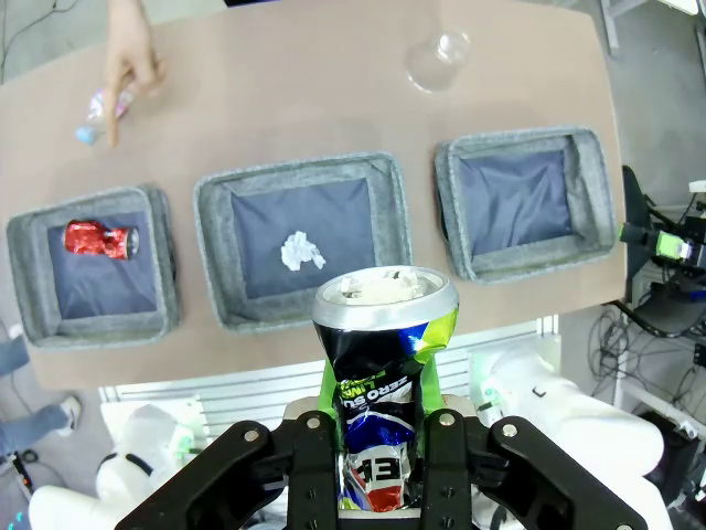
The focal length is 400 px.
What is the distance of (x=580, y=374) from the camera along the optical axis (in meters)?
1.76

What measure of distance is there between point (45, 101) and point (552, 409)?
1062 mm

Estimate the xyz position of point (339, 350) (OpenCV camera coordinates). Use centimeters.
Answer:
(-0.5, 2.4, 11.7)

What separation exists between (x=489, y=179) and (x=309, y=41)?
366 millimetres

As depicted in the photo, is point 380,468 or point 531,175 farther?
point 531,175

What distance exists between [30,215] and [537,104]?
2.905ft

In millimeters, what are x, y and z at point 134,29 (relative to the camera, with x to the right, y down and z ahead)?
(-268, -290, 365)

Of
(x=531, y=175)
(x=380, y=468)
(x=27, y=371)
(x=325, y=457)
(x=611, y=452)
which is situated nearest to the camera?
(x=325, y=457)

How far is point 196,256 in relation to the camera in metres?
0.59

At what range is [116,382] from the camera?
1.964ft

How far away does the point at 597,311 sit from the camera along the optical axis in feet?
5.66

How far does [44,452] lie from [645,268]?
3096mm

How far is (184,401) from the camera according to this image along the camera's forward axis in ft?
2.48

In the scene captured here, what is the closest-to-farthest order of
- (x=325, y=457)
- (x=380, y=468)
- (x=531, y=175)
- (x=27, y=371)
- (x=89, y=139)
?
(x=325, y=457) < (x=380, y=468) < (x=89, y=139) < (x=531, y=175) < (x=27, y=371)

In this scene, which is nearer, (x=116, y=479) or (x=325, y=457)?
(x=325, y=457)

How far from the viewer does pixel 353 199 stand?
1.975 ft

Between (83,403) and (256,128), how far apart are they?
1.60m

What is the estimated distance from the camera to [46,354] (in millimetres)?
572

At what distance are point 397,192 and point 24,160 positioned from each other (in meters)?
0.66

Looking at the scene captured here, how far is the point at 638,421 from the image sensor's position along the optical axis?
1.627ft

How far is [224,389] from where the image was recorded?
0.77m

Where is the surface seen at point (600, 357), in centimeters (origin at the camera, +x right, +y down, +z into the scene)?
(125.4, 44.6, 176.6)

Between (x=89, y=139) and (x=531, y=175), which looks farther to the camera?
(x=531, y=175)
